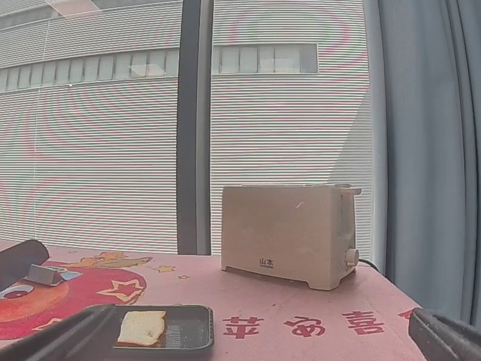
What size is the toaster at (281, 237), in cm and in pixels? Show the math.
Real span ≈ 23.8 cm
Edge pixels: (221, 237), (355, 237)
Span in pixels = 355 − 221 = 134 px
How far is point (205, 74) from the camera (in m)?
1.008
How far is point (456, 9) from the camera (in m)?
0.846
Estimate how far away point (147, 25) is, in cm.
109.2
